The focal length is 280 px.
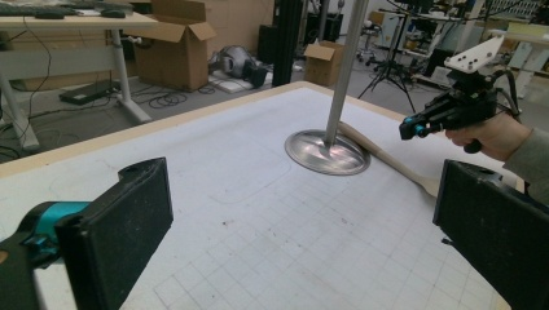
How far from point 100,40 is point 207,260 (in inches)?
88.15

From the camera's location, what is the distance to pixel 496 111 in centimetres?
40.5

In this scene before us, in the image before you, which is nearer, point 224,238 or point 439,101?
point 224,238

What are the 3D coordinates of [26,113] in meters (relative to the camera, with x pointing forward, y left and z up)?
(1.767, 1.573, 0.267)

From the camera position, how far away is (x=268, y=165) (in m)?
0.438

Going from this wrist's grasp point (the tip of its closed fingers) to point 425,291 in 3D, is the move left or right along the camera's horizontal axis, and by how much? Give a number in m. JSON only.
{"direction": "right", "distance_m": 0.141}

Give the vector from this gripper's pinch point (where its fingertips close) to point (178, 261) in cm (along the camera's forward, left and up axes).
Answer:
(16.4, 10.5, -9.8)

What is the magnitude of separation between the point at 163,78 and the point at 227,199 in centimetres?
228.1

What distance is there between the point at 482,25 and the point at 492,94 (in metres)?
3.846

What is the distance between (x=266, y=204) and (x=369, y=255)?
0.445ft

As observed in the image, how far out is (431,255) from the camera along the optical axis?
1.050 ft

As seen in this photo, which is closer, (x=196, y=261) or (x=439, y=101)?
(x=196, y=261)

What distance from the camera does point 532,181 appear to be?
405 mm

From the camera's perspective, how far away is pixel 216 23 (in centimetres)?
281.9

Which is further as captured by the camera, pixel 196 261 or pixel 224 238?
pixel 224 238

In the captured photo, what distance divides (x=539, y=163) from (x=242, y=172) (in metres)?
0.420

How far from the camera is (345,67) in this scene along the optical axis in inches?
16.24

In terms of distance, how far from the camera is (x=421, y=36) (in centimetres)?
347.2

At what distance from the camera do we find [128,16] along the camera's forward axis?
151.5cm

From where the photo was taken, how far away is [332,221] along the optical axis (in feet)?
1.147

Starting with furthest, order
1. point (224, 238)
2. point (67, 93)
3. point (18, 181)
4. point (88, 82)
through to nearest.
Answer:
point (88, 82), point (67, 93), point (18, 181), point (224, 238)

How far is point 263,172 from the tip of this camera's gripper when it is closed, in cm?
31.1

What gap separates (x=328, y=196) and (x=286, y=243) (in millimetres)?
107

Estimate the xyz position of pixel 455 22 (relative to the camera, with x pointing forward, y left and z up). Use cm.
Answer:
(318.2, -206.0, 151.7)

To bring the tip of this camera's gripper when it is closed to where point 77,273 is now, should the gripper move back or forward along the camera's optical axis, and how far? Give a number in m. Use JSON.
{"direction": "back", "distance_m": 0.060}

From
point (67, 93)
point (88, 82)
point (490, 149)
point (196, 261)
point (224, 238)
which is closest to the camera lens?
point (196, 261)

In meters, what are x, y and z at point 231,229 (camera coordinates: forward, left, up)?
(0.320, 0.050, -0.085)
